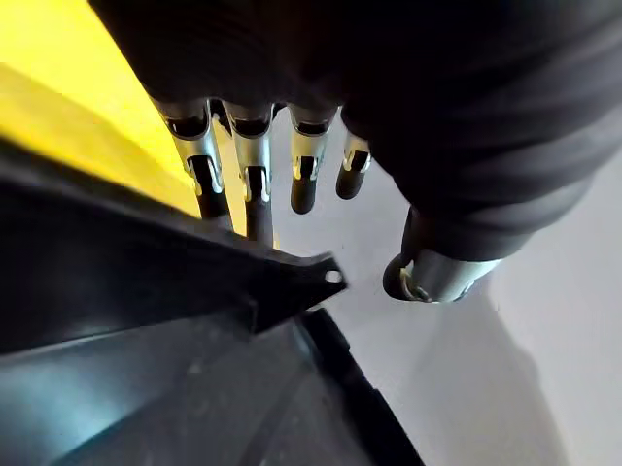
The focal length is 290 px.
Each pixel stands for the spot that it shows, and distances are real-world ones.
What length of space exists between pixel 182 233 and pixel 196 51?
3.8 cm

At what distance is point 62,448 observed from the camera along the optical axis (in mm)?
49

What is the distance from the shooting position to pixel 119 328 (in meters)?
0.065

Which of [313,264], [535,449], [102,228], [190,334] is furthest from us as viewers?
[535,449]

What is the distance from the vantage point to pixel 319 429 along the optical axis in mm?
113

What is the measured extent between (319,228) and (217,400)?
0.529m

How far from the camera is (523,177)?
62mm

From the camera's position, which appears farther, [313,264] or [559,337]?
[559,337]

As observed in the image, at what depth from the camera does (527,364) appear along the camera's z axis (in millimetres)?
524

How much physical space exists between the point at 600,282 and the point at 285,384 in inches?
26.19

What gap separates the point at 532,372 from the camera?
52.2 cm

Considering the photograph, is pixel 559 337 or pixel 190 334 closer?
pixel 190 334

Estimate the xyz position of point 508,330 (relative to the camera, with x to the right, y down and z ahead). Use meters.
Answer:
(0.348, 0.158, 0.533)

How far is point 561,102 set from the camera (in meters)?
0.062

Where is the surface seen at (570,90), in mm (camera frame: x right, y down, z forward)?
(54, -33, 62)

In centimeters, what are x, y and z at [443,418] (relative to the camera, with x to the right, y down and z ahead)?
(22.8, 31.7, 53.2)

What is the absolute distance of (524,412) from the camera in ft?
1.695

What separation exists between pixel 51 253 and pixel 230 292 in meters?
0.046

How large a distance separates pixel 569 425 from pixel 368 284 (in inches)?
16.50

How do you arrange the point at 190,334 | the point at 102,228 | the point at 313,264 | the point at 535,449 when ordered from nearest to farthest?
the point at 102,228 → the point at 190,334 → the point at 313,264 → the point at 535,449

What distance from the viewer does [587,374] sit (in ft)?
1.674

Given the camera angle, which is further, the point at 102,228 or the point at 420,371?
the point at 420,371

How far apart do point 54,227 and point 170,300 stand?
34mm
